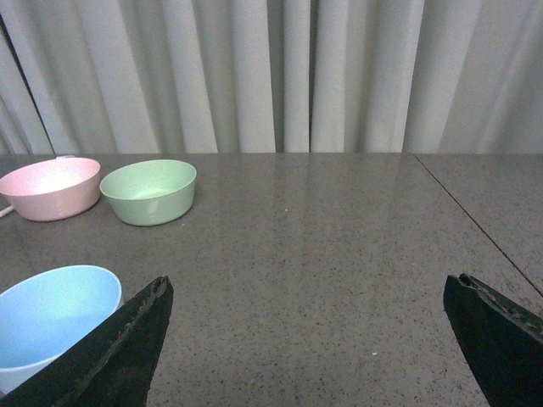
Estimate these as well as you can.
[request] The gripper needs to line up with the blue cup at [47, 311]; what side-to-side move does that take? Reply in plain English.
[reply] The lateral offset of the blue cup at [47, 311] from the gripper fingertips is 16.3 centimeters to the left.
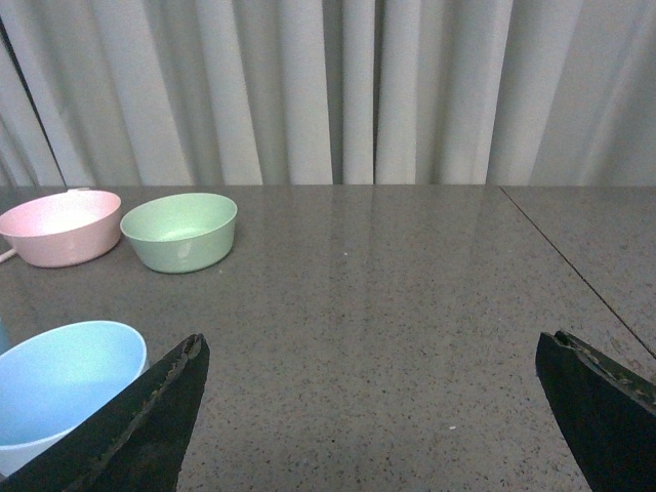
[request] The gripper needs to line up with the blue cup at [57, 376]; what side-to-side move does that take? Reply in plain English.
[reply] The lateral offset of the blue cup at [57, 376] from the gripper fingertips is 16.2 centimeters to the left.
